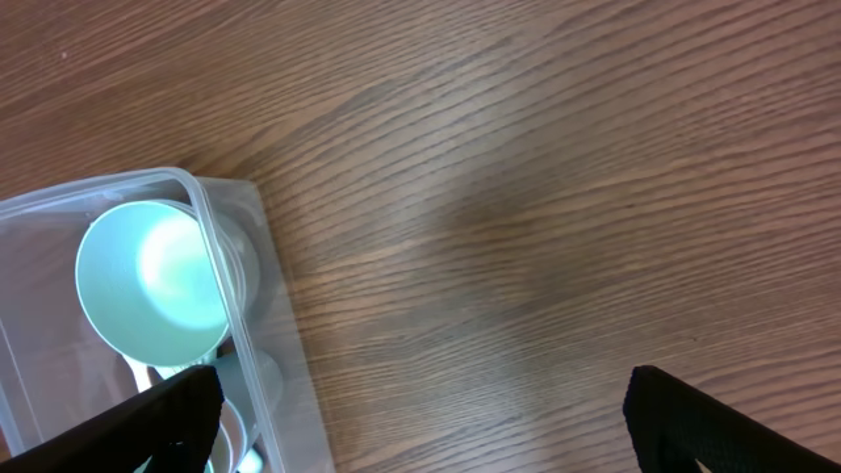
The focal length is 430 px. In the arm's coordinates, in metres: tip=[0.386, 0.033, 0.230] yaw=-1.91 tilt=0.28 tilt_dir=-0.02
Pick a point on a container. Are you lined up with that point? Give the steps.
Container: at (66, 376)
Going straight down, the gripper lands at: (446, 231)
Offset right in the image ≈ -0.303 m
Offset up in the image ≈ -0.119 m
Image right, in the arm's axes = (cos(yaw), sin(yaw)) = (cos(-1.91), sin(-1.91)) = (-0.333, -0.943)
Image up, in the arm's axes = (-sin(yaw), cos(yaw)) = (0.943, -0.333)
Move = offset right × image right + offset up × image up = -0.303 × (-0.333, -0.943) + (-0.119) × (0.943, -0.333) = (-0.011, 0.325) m
Target = tip + move = (0.386, 0.033) + (-0.011, 0.325) = (0.375, 0.358) m
Length of the move = √((-0.011)² + 0.325²) = 0.325 m
Lined up (within 0.02 m)? 0.325 ≥ 0.02, so no
